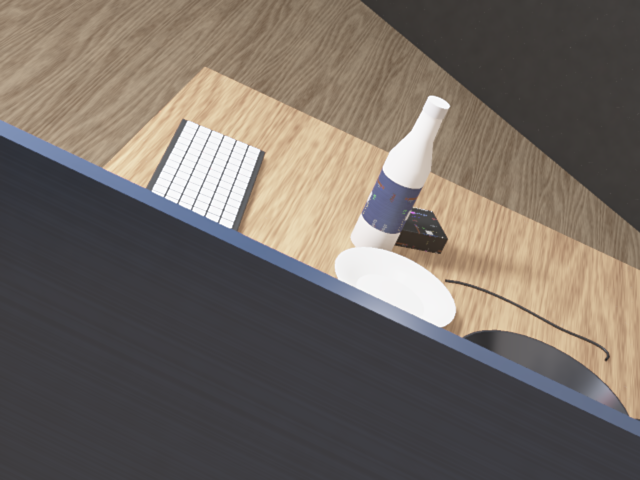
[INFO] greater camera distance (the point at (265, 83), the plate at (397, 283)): The point at (265, 83).
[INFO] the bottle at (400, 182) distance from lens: 165 cm.
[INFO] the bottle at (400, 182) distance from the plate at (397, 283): 13 cm.
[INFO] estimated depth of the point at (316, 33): 449 cm.
